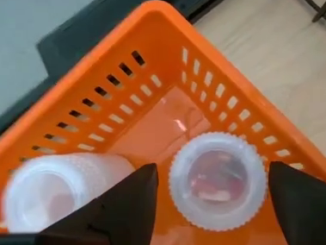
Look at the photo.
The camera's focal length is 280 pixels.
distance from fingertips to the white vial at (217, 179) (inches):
0.5
